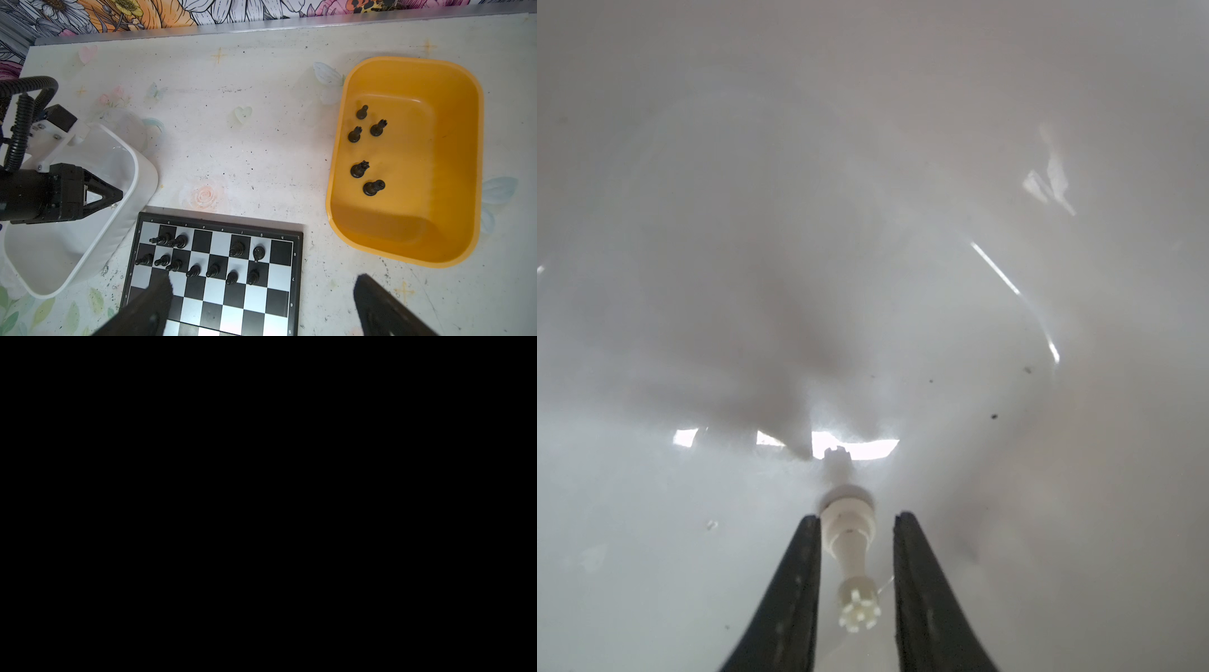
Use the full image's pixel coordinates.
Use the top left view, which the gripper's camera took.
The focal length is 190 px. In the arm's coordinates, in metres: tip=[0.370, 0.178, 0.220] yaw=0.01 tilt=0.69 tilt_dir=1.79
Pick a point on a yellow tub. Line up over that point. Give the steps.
Yellow tub: at (407, 62)
Going straight down, the gripper lands at: (283, 241)
Offset right in the image ~ 0.176 m
Offset up in the image ~ 0.224 m
Image right, in the arm's axes = (cos(yaw), sin(yaw)) = (cos(0.01), sin(0.01)) = (1.000, 0.010)
Image up, in the arm's axes = (-sin(yaw), cos(yaw)) = (-0.010, 1.000)
Move = offset right * image right + offset up * image up = 0.176 * (1.000, 0.010) + 0.224 * (-0.010, 1.000) = (0.174, 0.226) m
Target = tip + move = (0.370, 0.178) + (0.174, 0.226) = (0.544, 0.404) m
Distance to move = sqrt(0.174**2 + 0.226**2) = 0.285 m
Lined up already (within 0.02 m)? 0.285 >= 0.02, so no
